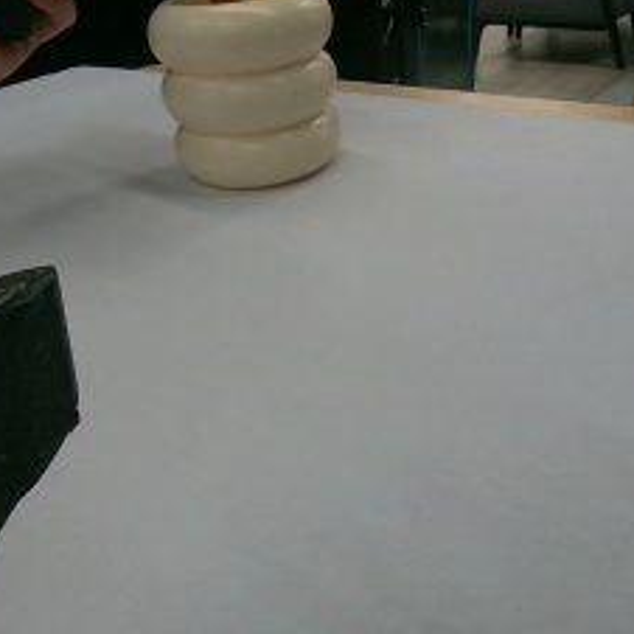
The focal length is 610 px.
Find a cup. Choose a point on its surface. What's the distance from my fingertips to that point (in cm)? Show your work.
Where the fingertips would meet: at (378, 332), depth ≈ 11.2 cm
Cup: at (248, 88), depth ≈ 32.2 cm
Ahead = object depth - fingertip depth = 32.2 - 11.2 = 21.0 cm
Right of the fingertips ≈ -5.2 cm
Down from the fingertips ≈ -11.6 cm
Straight-line distance = √(ahead² + right² + down²) = √(21.0² + (-5.2)² + (-11.6)²) = 24.5 cm
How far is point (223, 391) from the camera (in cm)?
21.2
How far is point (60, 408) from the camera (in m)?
0.087
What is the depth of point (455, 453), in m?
0.179
